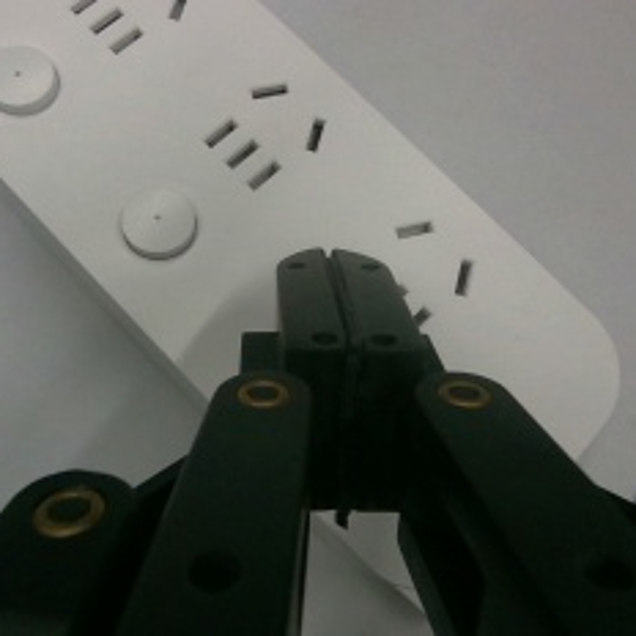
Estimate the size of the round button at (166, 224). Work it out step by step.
True span ~ 1.4 cm
Edge pixels: (121, 224), (196, 224)
Span in the image = 196 - 121 = 75 px
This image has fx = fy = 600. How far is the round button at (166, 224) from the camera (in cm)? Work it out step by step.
Distance from the camera = focal length * true span / span in the image = 600 * 1.4 / 75 = 11.2 cm
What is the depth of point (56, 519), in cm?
6.1
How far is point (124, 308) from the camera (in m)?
0.11
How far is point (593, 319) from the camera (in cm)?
11.9
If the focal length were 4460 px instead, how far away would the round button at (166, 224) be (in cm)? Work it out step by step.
Distance from the camera = focal length * true span / span in the image = 4460 * 1.4 / 75 = 83.3 cm
